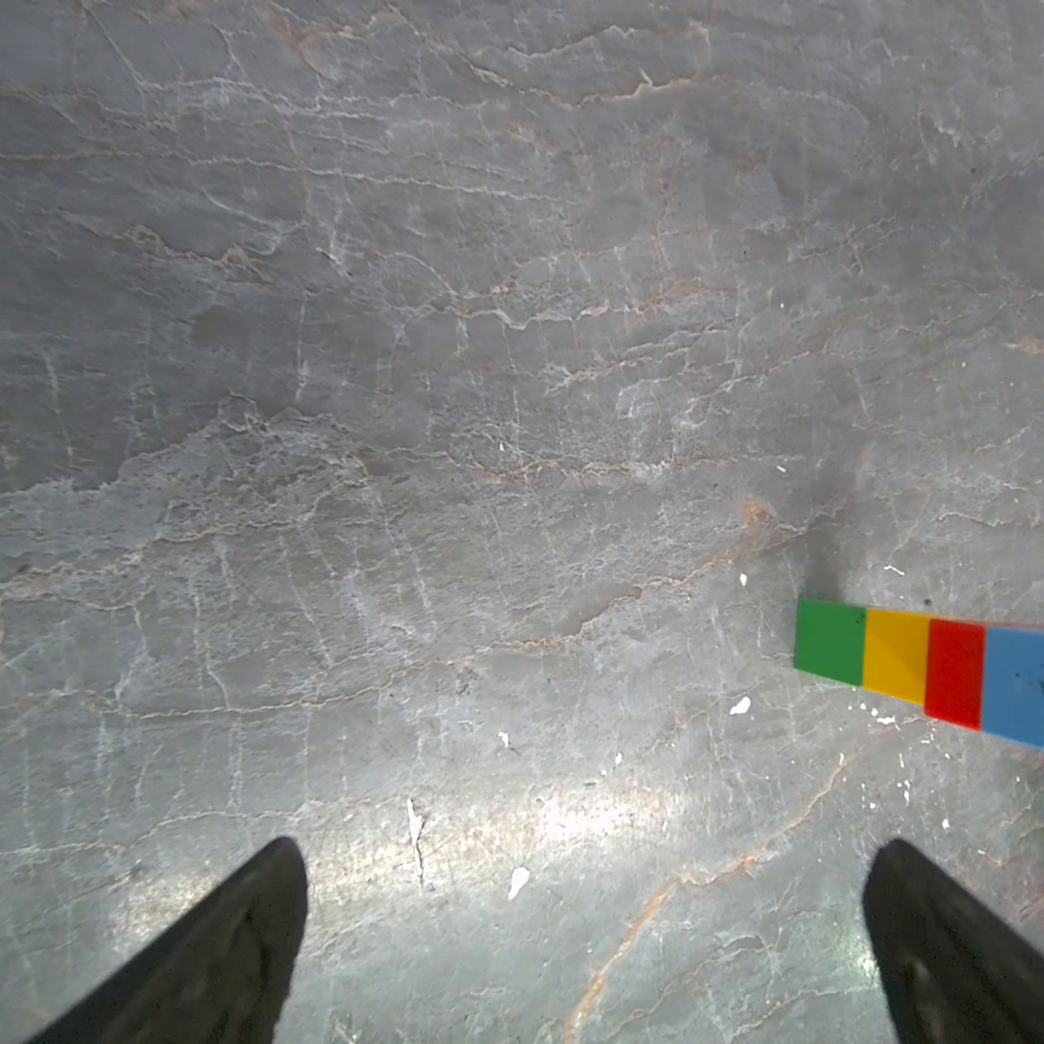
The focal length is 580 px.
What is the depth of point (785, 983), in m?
0.28
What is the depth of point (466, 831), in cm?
21.0
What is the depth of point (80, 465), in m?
0.16
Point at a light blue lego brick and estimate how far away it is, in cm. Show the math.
Pixel: (1017, 650)
Edges: (1015, 739), (1019, 630)
Apparent size = sqrt((1019 - 1015)^2 + (739 - 630)^2) = 109 px
Actual size: about 3.1 cm
Distance from the camera = focal length * actual size / apparent size = 580 * 3.1 / 109 = 16.5 cm
